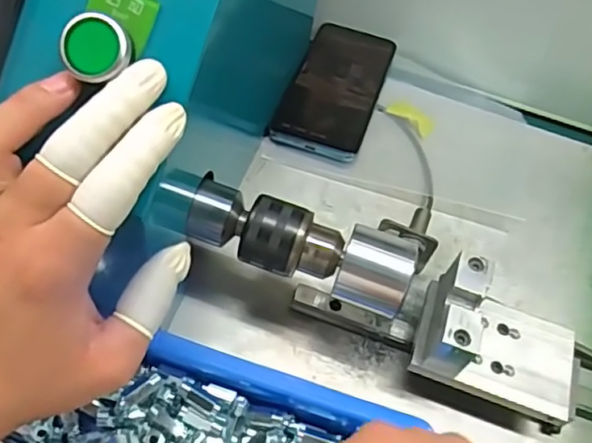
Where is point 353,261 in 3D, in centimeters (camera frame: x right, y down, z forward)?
(3.1, 2.1, 32.8)

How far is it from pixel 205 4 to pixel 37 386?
176 mm

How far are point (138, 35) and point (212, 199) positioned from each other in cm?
10.6

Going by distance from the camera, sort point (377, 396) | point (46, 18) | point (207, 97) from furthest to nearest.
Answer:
point (207, 97) → point (377, 396) → point (46, 18)

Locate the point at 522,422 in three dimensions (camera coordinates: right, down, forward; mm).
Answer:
(143, 127, 388)

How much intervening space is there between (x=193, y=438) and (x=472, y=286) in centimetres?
18.3

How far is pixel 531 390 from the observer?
35.9 centimetres

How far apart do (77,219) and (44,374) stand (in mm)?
68

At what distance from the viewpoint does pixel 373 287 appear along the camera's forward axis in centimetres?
32.6

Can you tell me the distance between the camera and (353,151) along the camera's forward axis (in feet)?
1.540

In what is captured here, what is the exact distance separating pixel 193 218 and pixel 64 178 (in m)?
0.105

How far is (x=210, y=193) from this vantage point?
0.348 meters

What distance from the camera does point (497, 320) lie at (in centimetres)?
38.2

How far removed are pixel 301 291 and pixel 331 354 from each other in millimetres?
45

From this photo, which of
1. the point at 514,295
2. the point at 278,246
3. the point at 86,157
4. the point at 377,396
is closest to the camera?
the point at 86,157

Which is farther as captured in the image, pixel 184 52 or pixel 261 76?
pixel 261 76

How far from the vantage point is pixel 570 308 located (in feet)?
1.433

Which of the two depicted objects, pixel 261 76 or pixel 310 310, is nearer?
pixel 310 310

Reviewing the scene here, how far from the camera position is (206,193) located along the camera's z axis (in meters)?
0.347

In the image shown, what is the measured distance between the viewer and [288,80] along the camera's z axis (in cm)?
51.1

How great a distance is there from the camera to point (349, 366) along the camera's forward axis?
1.272 ft

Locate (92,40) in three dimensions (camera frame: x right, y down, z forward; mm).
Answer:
(-84, -75, 254)

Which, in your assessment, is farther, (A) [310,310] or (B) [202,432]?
(A) [310,310]
